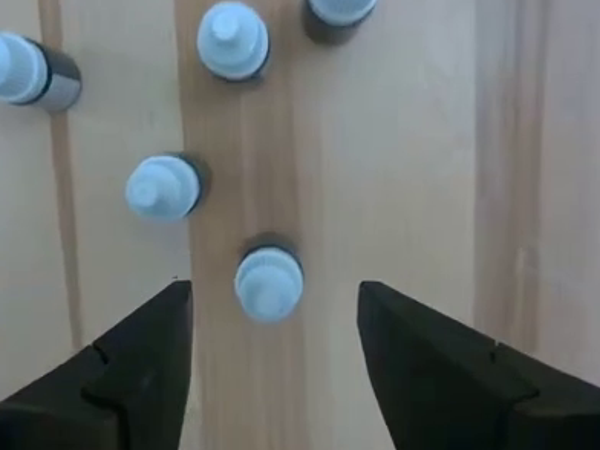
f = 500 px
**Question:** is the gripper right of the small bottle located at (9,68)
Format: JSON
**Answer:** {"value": true}

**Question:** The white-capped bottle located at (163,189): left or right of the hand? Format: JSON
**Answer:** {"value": "left"}

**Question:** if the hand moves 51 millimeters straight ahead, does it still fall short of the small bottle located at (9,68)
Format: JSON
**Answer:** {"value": false}

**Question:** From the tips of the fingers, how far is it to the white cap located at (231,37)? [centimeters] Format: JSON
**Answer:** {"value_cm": 5.8}

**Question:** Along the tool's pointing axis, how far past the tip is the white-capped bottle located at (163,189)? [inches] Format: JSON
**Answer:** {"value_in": 0.6}

